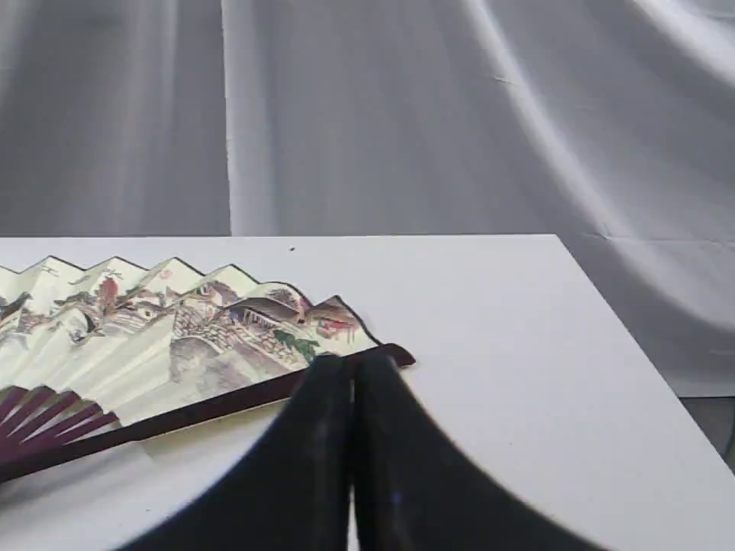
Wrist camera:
Tell me the distance from the viewpoint to the surface at [409, 137]. Measure in inches. Tell me briefly.
Depth: 56.1 inches.
Please estimate how far the surface at [78, 464] lies from the surface at [383, 101]. Measure in inches. Tell me briefly.
About 43.6 inches apart.
Need depth of the surface at [389, 408] from the camera. Measure in inches. Tell me briefly.
It's 3.8 inches away.
Estimate depth: the surface at [707, 515]. Measure in inches. Tell me briefly.
Estimated at 15.0 inches.
Tell me whether the surface at [383, 101] is closer to the camera than the surface at [78, 464].
No.
Depth-wise, the surface at [547, 139] or the surface at [30, 425]: which comes first? Tell me briefly.
Looks like the surface at [30, 425].
What's the distance between the surface at [30, 425] and the surface at [389, 408]? Measure in inches. Tell me briefly.
About 15.1 inches apart.
